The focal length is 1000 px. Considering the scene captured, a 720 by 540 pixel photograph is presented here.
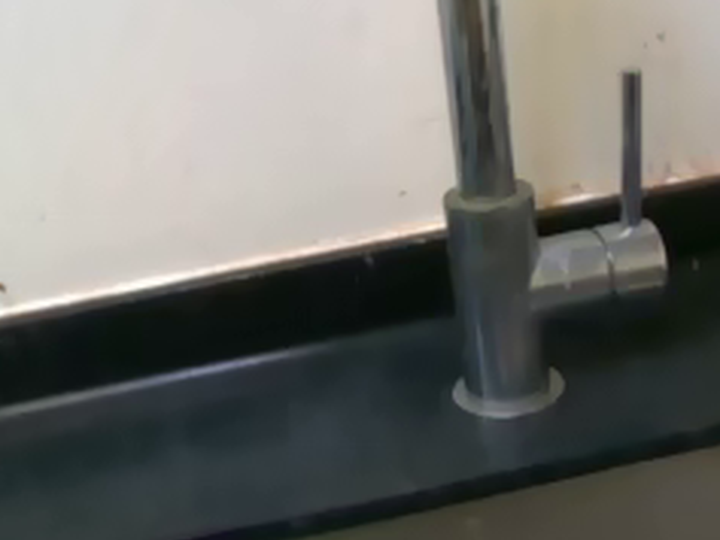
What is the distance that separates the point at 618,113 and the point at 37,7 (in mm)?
207

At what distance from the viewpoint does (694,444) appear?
29.6 centimetres

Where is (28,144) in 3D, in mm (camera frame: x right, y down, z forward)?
(-117, -44, 359)

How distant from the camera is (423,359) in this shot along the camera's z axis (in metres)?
0.357

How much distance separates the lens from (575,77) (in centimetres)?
36.4

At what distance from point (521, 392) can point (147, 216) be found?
152 millimetres

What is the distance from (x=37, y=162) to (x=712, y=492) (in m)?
0.256

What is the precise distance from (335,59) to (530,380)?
13.2cm

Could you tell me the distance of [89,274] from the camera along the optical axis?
0.375 metres

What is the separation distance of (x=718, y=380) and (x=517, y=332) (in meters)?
0.068

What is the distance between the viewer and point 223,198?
0.370m

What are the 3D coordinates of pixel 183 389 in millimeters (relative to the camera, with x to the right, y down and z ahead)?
(-65, 45, 369)

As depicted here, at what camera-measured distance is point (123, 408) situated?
365 mm

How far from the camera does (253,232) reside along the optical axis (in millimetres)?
375

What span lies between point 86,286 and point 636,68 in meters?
0.219

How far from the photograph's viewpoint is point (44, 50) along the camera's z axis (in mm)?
348

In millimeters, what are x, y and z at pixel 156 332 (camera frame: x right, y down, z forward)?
(-75, 24, 370)

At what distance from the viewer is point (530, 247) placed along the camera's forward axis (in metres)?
0.312
